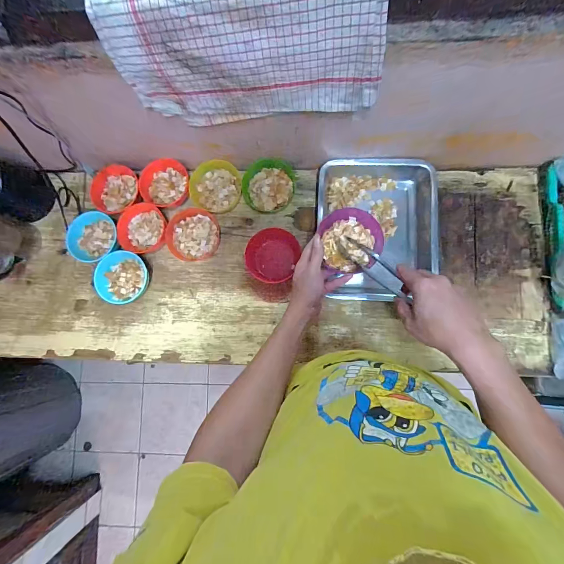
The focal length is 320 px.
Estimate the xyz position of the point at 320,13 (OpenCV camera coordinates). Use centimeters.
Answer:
(4.6, -32.2, 38.1)

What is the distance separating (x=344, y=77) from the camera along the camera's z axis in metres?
0.452

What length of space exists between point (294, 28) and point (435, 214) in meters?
0.443

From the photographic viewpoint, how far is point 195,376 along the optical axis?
5.029ft

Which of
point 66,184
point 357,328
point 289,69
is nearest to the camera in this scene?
point 289,69

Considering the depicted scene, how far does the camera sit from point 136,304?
2.344 ft

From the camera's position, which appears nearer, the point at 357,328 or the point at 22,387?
the point at 357,328

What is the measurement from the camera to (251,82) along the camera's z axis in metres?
0.463

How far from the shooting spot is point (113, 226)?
70.7cm

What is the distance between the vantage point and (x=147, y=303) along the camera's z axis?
28.17 inches

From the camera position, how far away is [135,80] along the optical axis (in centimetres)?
46.3

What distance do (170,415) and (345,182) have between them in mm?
1318

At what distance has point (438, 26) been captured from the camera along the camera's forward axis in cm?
39.5

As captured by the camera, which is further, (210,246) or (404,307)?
(210,246)

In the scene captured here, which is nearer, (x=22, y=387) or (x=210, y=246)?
(x=210, y=246)

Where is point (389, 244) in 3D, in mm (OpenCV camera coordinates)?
(229, -79, 677)

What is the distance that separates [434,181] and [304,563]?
2.242 feet

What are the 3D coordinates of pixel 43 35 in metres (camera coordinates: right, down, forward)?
(-0.324, -0.335, 0.432)

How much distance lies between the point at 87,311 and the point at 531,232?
0.981 meters

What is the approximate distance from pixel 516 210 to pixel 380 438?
25.63 inches

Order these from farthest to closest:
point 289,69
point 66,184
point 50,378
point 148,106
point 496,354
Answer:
point 50,378, point 66,184, point 148,106, point 289,69, point 496,354

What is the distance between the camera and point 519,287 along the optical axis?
0.660m

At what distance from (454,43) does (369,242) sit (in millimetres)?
295
